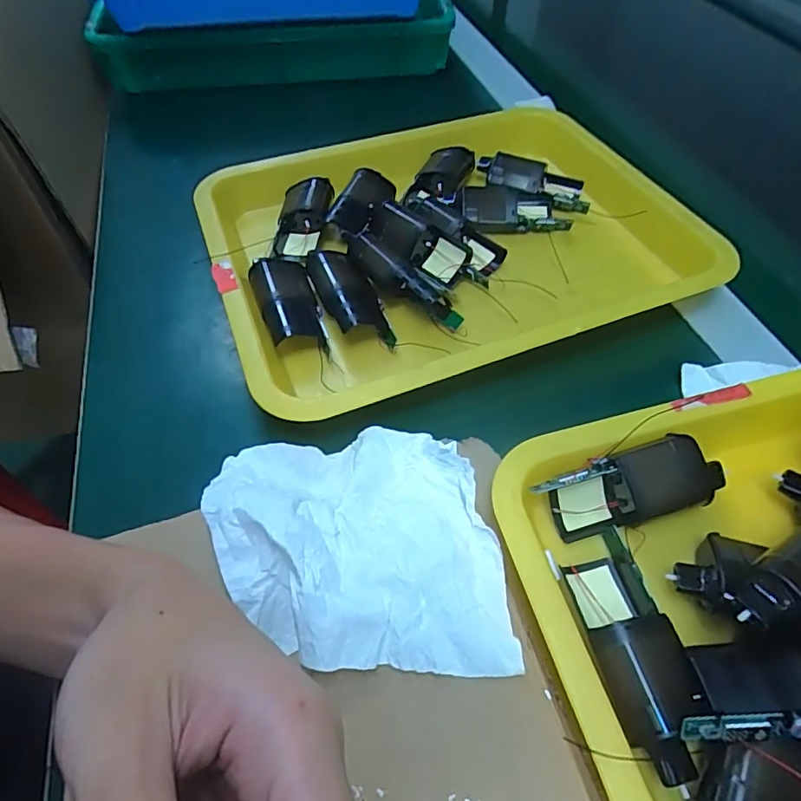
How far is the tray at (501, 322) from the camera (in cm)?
38.9
